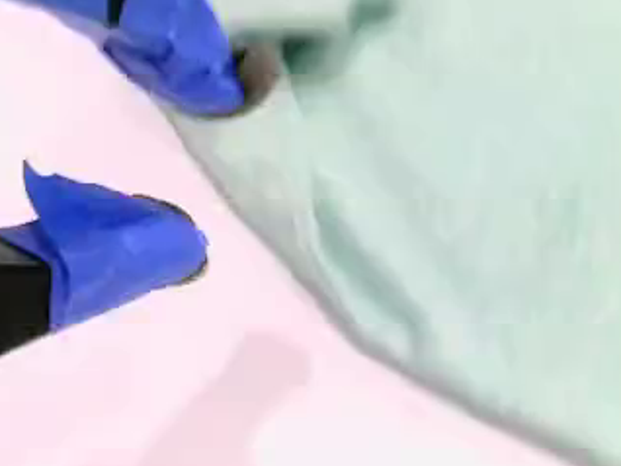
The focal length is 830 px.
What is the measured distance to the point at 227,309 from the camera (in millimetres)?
202

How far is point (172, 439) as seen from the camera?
7.22 inches

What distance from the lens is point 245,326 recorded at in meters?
0.20

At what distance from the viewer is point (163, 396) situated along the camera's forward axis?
19.1cm

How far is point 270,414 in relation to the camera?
182 mm

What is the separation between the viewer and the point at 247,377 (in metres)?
0.19

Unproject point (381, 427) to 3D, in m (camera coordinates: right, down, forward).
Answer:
(0.015, 0.045, 0.176)

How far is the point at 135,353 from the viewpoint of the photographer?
200 mm

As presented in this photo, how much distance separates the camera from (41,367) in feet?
0.67

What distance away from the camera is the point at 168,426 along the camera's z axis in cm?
18.6
